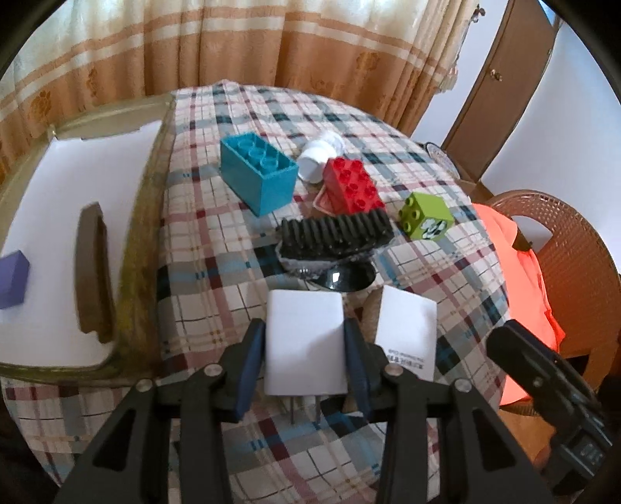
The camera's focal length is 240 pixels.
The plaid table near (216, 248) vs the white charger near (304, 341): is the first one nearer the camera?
No.

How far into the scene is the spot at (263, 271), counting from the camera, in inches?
6.0 in.

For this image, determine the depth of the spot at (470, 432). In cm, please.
4.1 cm.

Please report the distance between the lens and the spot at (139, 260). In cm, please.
9.7 cm.

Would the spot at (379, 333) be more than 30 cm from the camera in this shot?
No.

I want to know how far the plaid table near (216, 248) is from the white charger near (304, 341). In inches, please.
3.6 in.

